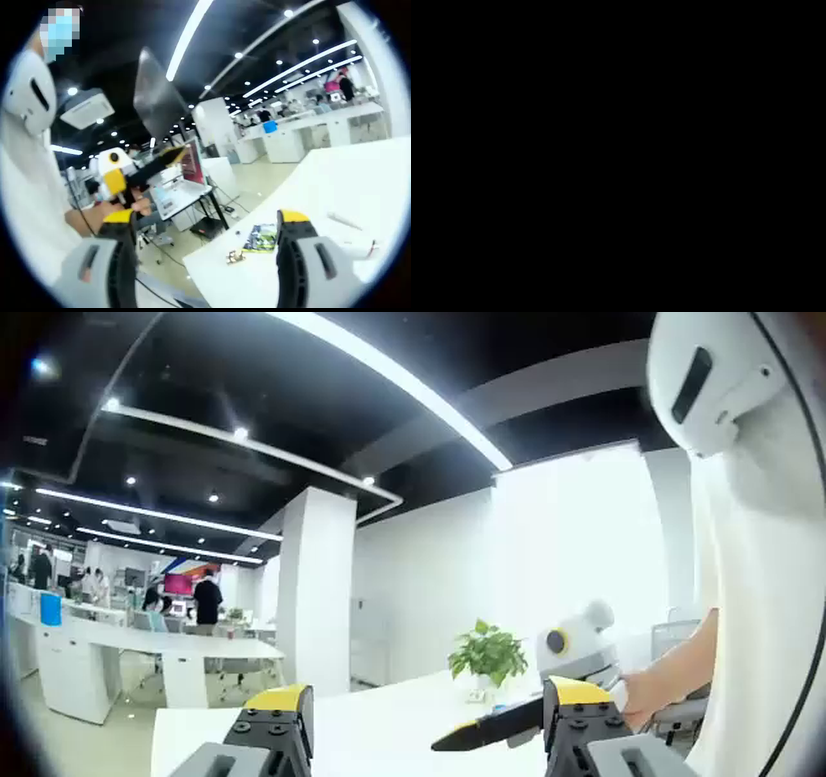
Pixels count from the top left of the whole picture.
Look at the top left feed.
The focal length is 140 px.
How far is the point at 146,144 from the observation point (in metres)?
5.108

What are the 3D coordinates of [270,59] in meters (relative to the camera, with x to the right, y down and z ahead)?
(1.877, -2.726, 2.893)

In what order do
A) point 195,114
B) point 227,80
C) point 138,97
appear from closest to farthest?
point 138,97 < point 227,80 < point 195,114

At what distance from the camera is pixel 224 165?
6.836ft

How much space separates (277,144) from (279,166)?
48.0cm

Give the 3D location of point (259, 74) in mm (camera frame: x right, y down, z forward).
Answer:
(1817, -2677, 3758)

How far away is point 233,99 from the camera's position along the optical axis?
17.612 feet

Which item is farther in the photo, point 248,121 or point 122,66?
point 248,121

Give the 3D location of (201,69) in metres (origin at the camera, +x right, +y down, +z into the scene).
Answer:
(-0.136, -1.987, 2.779)

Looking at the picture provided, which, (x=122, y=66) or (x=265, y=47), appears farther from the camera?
(x=265, y=47)

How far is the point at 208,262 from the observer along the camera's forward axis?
13.97 inches

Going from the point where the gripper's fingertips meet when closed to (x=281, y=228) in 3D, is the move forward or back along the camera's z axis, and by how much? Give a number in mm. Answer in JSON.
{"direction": "back", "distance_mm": 55}

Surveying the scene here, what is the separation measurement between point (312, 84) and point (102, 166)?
252.92 inches

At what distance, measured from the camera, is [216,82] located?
12.369ft

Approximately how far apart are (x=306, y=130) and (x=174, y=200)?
315.1cm

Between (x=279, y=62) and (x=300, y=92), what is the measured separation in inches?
80.87

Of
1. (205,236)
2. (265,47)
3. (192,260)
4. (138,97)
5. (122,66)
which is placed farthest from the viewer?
(265,47)

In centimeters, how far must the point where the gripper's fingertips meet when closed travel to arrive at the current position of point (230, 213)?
188.6

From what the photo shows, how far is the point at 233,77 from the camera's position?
3.743m

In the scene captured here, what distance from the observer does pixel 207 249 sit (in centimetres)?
42.6

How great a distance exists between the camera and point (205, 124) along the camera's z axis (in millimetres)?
4755

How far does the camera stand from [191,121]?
5440 millimetres

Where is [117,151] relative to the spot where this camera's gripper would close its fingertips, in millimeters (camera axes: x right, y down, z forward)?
(-187, -58, 98)

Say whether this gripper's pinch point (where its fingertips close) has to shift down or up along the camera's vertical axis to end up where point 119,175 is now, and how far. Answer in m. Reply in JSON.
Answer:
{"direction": "up", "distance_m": 0.030}

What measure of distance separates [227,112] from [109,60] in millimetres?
4214

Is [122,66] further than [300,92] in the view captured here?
No

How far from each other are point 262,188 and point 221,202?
736 mm
